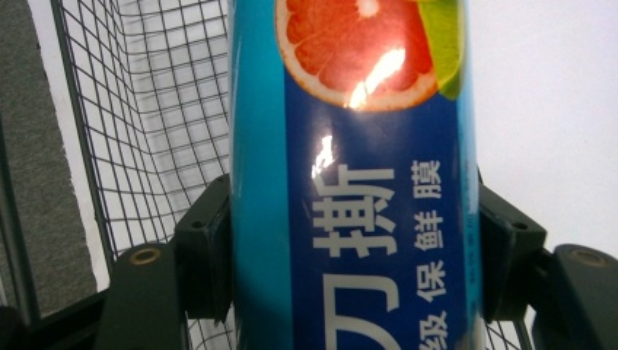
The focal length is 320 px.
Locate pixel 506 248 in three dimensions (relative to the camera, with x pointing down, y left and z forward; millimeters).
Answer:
(16, -43, 68)

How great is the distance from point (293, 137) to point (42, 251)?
1132 mm

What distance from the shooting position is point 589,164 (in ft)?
0.697

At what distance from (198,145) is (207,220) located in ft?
0.470

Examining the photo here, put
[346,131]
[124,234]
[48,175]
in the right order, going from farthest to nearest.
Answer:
[48,175] > [124,234] > [346,131]

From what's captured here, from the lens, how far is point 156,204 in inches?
7.80

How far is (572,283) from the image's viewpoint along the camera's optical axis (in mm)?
57

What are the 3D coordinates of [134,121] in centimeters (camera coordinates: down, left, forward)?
(-3.4, 11.2, 20.2)

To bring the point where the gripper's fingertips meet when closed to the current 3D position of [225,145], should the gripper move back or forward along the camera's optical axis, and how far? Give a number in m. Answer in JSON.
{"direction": "forward", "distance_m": 0.091}

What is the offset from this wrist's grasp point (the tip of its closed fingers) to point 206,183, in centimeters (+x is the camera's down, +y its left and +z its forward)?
(-0.3, 7.6, 8.9)

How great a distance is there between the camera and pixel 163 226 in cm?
19.8

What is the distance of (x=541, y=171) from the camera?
0.694ft

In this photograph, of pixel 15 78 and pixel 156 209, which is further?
pixel 15 78

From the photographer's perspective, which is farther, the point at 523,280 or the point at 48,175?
the point at 48,175

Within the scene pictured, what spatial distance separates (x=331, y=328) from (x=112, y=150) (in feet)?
0.625

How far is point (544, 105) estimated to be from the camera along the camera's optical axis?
0.705 feet

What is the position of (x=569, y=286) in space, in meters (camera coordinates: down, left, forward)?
(0.020, -0.047, 0.057)

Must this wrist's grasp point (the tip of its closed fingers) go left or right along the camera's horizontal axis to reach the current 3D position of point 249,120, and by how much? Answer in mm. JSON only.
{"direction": "left", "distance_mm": 22}

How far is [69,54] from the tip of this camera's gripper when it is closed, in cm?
12.7

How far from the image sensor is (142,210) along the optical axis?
196mm

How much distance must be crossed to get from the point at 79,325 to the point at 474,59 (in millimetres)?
247

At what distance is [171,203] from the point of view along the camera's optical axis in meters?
0.200

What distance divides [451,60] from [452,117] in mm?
11

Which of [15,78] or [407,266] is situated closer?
[407,266]

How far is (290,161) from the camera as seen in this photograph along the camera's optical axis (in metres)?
0.061

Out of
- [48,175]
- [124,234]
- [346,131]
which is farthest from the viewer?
[48,175]
